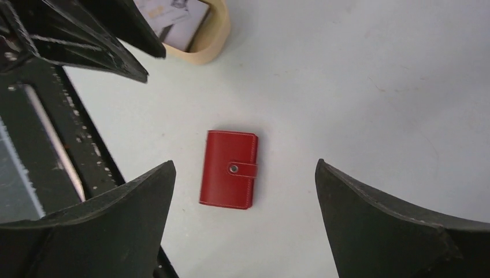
(1) You're trying to reach the beige oval tray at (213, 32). Move left or right?
Solution: Should be left.
(2) Tell me whether the jaws would still fall short of the beige oval tray once pushed 37 cm along their axis.
Solution: No.
(3) How far forward must the end effector still travel before its fingertips draw level with the wallet?
Solution: Approx. 11.5 cm.
(4) Must the jaws be moved left so they line up with the wallet?
Solution: Yes.
